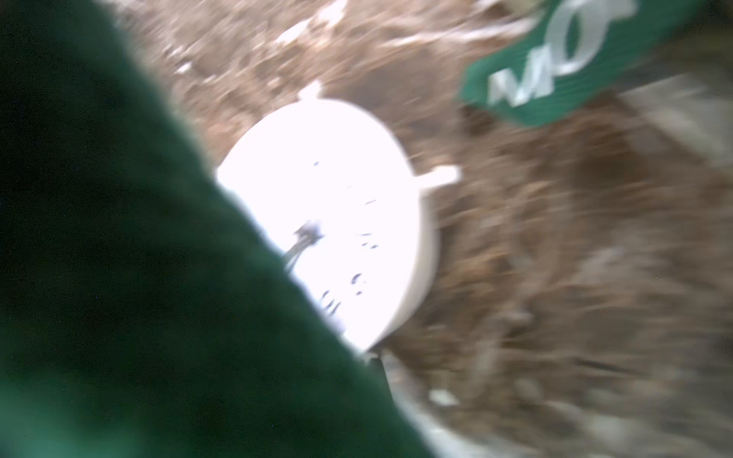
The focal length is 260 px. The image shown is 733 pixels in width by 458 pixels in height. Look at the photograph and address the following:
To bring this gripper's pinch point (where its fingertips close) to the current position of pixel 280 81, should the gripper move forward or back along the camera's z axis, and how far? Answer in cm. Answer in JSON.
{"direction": "forward", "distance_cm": 5.6}

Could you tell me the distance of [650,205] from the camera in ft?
0.277

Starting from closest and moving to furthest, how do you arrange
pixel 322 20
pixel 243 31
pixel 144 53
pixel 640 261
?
pixel 640 261
pixel 322 20
pixel 243 31
pixel 144 53

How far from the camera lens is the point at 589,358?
0.086 m

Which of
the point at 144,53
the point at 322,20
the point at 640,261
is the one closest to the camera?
the point at 640,261

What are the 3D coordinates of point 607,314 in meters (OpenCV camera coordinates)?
(0.081, 0.027, 0.086)

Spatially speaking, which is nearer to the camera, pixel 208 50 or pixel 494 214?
pixel 494 214

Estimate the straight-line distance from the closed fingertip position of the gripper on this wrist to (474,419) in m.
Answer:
0.044

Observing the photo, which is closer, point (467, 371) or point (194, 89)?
point (467, 371)

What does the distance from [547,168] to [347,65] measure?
105mm

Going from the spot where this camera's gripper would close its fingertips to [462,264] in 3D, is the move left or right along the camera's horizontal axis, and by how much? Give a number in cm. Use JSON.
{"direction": "right", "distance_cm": 3.9}

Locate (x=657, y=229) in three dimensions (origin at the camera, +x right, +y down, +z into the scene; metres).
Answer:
(0.095, 0.001, 0.083)

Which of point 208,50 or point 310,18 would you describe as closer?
point 310,18

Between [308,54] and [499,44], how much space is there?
0.098 metres

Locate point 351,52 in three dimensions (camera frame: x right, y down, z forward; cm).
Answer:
(-0.7, -8.5, 13.5)

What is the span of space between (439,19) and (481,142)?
6.0 centimetres

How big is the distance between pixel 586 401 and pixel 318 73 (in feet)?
0.575

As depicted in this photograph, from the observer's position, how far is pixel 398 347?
0.360ft

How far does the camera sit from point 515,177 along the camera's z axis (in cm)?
10.0

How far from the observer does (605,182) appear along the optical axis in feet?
0.293

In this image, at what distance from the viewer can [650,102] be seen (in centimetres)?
8.7

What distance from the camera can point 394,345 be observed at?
11.0 centimetres

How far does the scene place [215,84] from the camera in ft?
0.567

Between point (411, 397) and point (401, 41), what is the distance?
151 millimetres

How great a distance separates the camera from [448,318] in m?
0.104

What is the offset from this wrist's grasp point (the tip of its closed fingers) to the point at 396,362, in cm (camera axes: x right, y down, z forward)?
(1.3, 0.3, 1.4)
